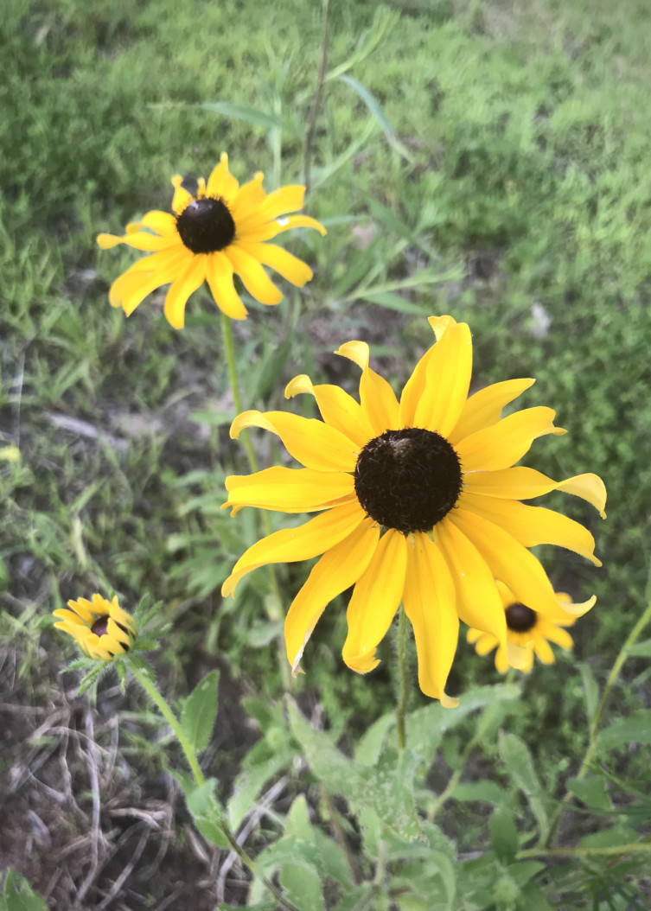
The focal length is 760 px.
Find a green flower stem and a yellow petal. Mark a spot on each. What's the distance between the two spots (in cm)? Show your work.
Green flower stem: pixel (254, 467), depth ≈ 20.8 cm
Yellow petal: pixel (431, 616), depth ≈ 13.3 cm
Gap in the image plane ≈ 4.6 cm
Depth gap = 20.8 - 13.3 = 7.5 cm
Straight-line distance = √(gap in the image plane² + depth gap²) = √(4.6² + 7.5²) = 8.8 cm
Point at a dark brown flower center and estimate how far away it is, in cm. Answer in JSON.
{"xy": [407, 479], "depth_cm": 13.2}
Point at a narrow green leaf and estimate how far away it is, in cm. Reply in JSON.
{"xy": [524, 776], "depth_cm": 20.7}
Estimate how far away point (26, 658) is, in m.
0.27
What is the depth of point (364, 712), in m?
0.27
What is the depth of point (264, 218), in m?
0.20
